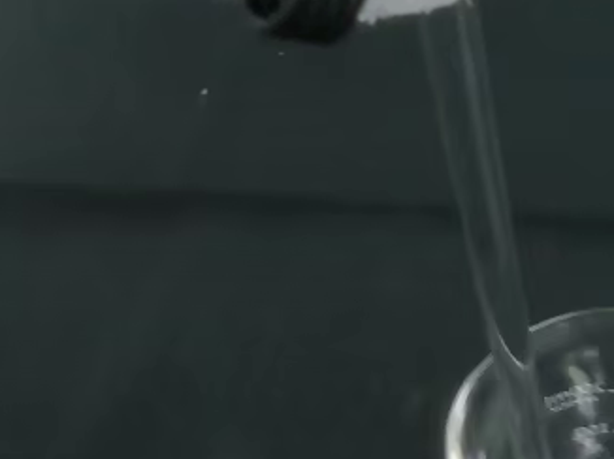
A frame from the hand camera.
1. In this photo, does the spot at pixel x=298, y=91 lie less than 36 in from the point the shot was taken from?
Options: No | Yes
Yes
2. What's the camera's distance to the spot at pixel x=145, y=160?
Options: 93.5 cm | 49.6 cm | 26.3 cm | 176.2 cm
49.6 cm
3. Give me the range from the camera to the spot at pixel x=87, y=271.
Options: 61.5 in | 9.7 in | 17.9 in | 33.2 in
17.9 in
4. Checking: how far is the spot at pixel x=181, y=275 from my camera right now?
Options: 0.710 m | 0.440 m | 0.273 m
0.440 m
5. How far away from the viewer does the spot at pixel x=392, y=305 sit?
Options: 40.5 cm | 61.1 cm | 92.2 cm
40.5 cm
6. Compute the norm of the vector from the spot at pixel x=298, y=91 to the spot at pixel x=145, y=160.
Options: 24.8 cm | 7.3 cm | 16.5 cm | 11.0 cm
7.3 cm
